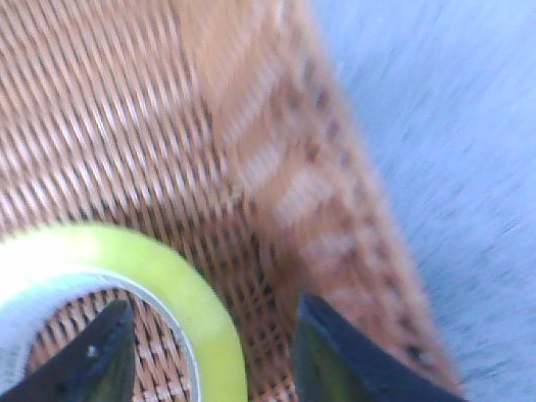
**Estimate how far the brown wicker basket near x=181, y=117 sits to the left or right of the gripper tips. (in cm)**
left by 1cm

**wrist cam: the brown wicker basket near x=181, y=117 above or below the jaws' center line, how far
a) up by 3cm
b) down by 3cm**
a

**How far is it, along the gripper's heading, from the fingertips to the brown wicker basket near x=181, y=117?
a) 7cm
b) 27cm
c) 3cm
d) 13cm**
d

